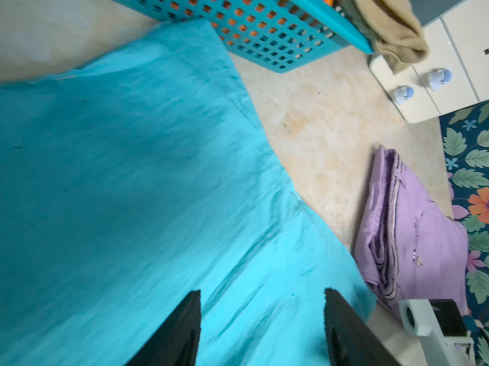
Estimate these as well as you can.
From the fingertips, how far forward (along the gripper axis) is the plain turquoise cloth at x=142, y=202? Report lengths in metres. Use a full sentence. Measured along the approach axis, the fingertips are short of the plain turquoise cloth at x=142, y=202 by 0.061 metres.
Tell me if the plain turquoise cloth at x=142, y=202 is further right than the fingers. no
